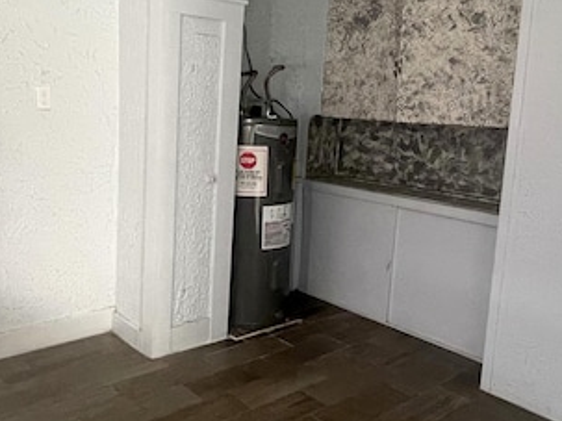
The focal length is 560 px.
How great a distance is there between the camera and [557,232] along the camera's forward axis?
243 centimetres

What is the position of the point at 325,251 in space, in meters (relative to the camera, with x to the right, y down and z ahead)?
(0.29, 0.27, 3.78)

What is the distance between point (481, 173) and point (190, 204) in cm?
170

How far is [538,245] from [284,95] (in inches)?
77.4

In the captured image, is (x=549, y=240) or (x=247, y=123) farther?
(x=247, y=123)

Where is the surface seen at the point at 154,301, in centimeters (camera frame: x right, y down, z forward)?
(-64, 46, 282)

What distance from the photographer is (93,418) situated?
7.54 feet

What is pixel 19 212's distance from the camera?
2701 mm

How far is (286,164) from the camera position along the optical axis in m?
3.18

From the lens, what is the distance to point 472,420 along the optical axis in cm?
248

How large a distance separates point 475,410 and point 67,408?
70.1 inches

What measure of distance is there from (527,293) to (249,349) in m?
1.40

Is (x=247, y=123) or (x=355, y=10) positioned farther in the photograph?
(x=355, y=10)

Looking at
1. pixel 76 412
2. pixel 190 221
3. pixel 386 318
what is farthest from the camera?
pixel 386 318

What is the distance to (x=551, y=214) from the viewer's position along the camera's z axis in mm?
2433

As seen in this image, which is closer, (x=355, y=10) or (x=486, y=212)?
(x=486, y=212)

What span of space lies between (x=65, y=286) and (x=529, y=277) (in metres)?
2.28

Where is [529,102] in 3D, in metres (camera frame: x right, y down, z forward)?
(1.08, -0.47, 2.45)

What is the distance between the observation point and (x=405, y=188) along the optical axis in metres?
3.54

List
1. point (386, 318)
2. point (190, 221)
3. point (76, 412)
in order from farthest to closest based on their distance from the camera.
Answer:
point (386, 318), point (190, 221), point (76, 412)

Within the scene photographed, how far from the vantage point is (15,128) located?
2621 mm

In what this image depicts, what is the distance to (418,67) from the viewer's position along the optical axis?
311 cm

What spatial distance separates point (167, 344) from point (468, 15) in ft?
7.53
